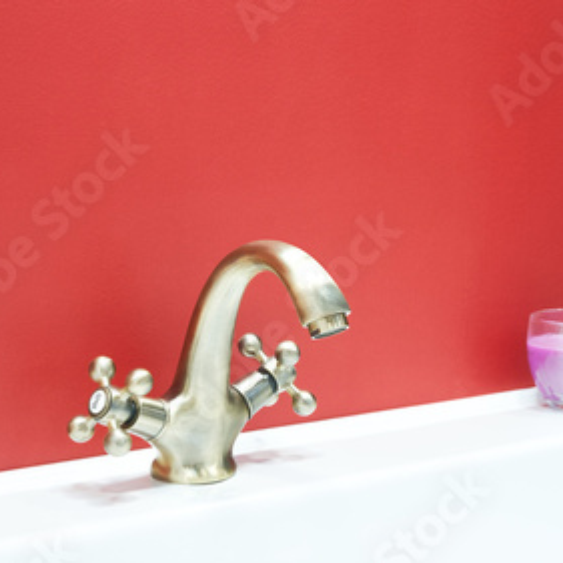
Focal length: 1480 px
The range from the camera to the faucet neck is 0.959 metres.
